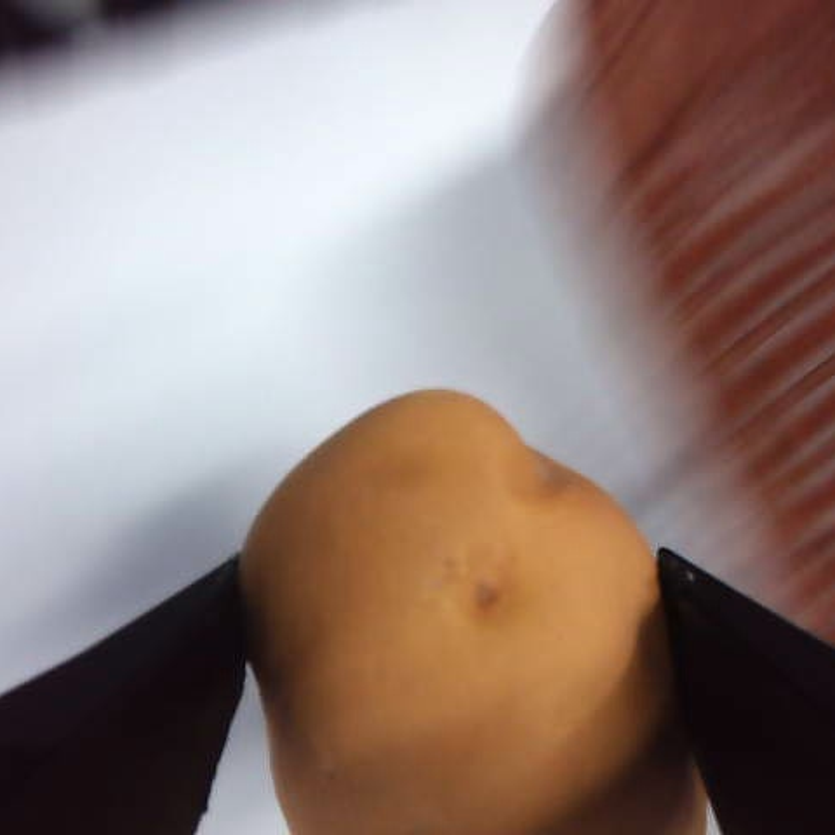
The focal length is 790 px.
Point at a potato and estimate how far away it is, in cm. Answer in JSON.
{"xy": [460, 660], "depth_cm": 10.6}
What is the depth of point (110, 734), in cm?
9.8
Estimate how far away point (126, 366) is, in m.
0.339
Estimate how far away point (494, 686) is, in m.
0.106
